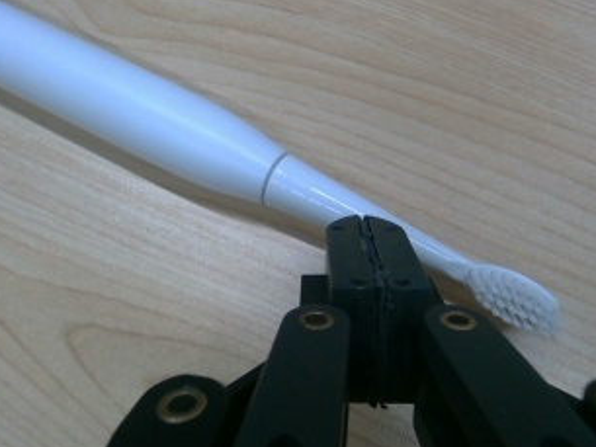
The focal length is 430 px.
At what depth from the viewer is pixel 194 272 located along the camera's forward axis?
0.412 ft

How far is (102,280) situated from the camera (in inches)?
4.99

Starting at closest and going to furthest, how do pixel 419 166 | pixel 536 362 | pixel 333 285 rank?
pixel 333 285 → pixel 536 362 → pixel 419 166

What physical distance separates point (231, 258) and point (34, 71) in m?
0.08

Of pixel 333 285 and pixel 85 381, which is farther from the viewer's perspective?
pixel 85 381

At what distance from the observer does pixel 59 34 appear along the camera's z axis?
0.14m

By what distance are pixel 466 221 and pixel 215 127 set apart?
0.261ft

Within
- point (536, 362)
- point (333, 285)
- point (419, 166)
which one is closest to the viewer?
point (333, 285)

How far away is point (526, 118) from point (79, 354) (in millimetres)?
155

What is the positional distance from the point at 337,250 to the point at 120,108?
83 millimetres

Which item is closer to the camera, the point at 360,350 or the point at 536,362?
the point at 360,350

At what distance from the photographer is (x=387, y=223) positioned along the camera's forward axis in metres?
0.10

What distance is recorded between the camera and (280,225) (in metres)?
0.13

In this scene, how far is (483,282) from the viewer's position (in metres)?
0.09

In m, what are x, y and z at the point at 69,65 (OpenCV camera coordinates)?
(-0.069, -0.048, 0.132)

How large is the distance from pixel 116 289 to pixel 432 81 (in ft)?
0.40

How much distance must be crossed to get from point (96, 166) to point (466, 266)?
0.379 feet

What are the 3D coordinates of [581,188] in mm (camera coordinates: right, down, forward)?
(89, -11, 127)

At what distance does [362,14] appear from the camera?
156mm

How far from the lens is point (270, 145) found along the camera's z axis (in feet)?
0.40

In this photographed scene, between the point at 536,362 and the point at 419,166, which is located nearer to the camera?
the point at 536,362

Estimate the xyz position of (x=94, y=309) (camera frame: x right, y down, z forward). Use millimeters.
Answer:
(-57, 24, 124)

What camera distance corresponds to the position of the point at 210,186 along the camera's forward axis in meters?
0.13
